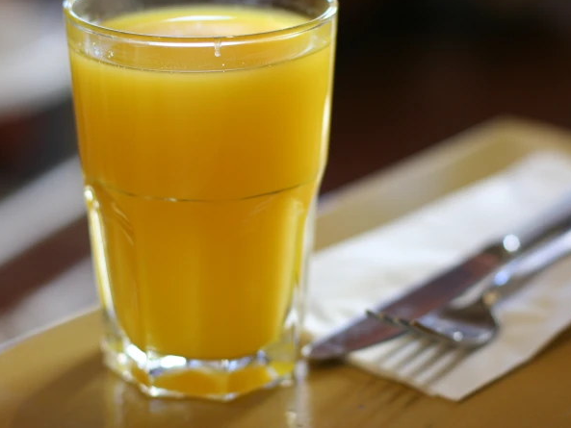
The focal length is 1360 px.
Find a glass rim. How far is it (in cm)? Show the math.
Position in the image: (200, 39)
Edge pixels: (64, 9), (337, 7)
Size in pixels = sqrt((337 - 64)^2 + (9 - 7)^2) = 273 px
Real size ≈ 8.2 cm
Distance from the camera = focal length * real size / size in pixels = 1360 * 8.2 / 273 = 40.8 cm
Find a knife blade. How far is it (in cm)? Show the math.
Position in the image: (408, 306)
Edge pixels: (310, 360), (508, 252)
Size in pixels = sqrt((508 - 310)^2 + (360 - 252)^2) = 226 px
Real size ≈ 7.6 cm
Distance from the camera = focal length * real size / size in pixels = 1360 * 7.6 / 226 = 45.7 cm
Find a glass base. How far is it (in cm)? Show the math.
Position in the image: (198, 371)
Edge pixels: (104, 362), (293, 375)
Size in pixels = sqrt((293 - 104)^2 + (375 - 362)^2) = 189 px
Real size ≈ 6.1 cm
Distance from the camera = focal length * real size / size in pixels = 1360 * 6.1 / 189 = 43.9 cm
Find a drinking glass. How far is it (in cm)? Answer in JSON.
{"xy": [202, 167], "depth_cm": 40.7}
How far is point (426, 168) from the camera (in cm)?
60.8
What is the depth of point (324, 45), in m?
0.42
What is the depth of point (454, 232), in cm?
53.8
